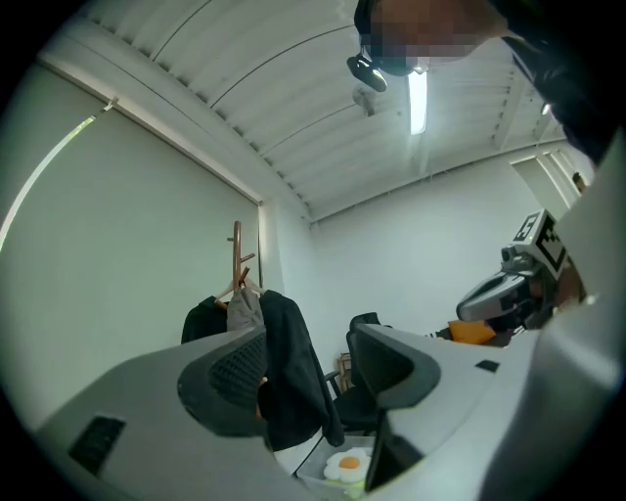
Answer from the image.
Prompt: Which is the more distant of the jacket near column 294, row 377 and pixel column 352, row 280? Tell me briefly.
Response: Pixel column 352, row 280.

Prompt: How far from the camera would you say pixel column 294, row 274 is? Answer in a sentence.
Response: The depth is 1.53 meters.

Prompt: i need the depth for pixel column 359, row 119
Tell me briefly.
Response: About 1.25 meters.

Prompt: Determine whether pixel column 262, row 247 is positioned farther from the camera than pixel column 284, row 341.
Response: yes

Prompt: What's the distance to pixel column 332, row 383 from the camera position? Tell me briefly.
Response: About 1.16 meters.

